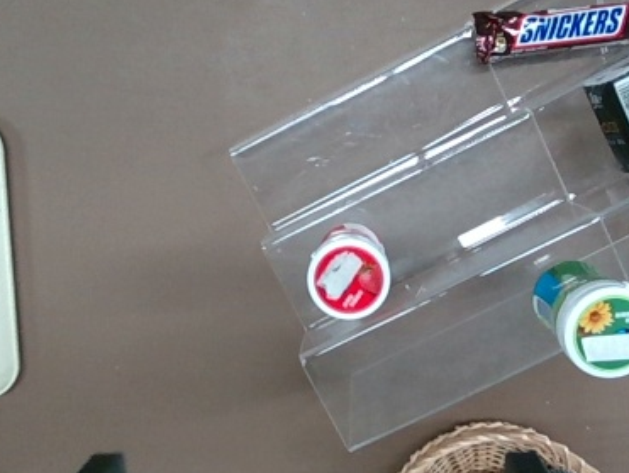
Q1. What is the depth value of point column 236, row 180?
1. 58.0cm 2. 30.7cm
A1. 1

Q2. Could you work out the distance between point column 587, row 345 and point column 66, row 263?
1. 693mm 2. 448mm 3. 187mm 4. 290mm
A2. 2

